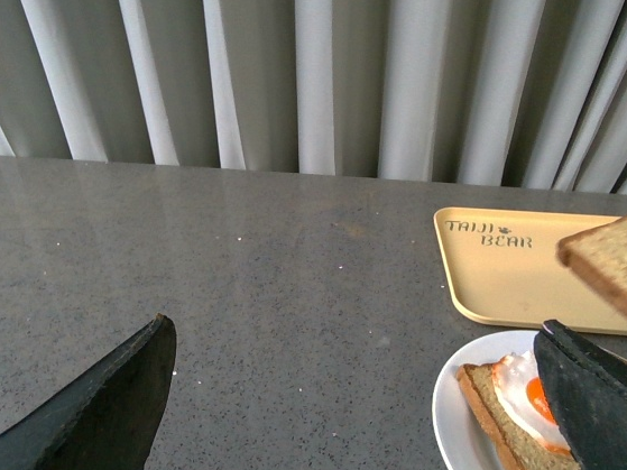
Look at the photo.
lateral and vertical gripper move to the plate @ (475,467) ... right: 3.9 in, down: 8.3 in
fingertip plane to the plate @ (475,467) ... 4.0 in
